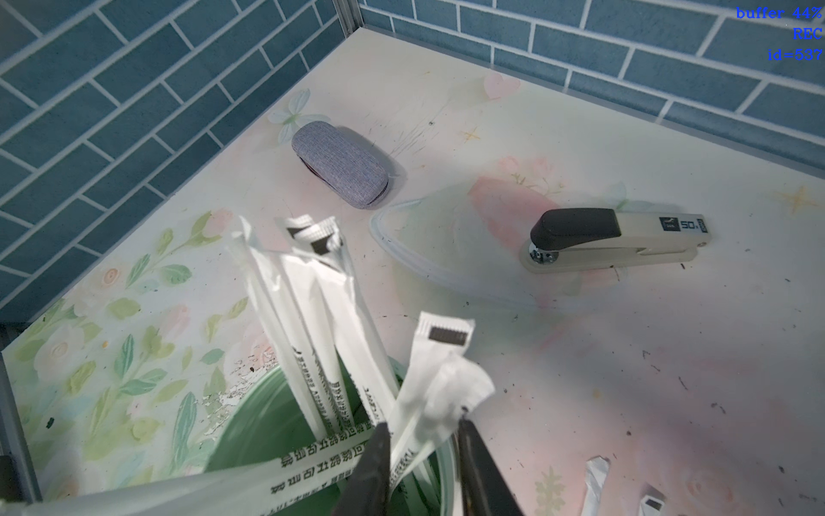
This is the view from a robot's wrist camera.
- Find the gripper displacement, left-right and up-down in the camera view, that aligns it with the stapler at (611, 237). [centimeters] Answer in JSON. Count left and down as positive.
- {"left_cm": -16.2, "down_cm": 0.0}
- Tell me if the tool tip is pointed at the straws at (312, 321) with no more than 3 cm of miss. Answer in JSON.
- {"answer": false}
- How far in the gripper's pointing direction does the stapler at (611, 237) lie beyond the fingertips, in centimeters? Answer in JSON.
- {"answer_cm": 16.8}
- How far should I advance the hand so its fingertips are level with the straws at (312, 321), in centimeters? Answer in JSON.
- {"answer_cm": 2.4}
